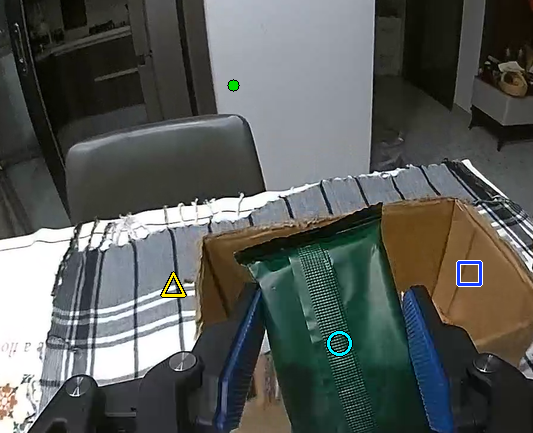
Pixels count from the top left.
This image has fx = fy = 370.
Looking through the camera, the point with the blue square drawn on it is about 297 mm away.
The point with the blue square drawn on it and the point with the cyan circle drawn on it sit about 250 mm from each other.
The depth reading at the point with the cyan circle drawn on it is 107 mm.
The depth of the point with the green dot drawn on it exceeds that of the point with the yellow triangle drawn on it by 785 mm.
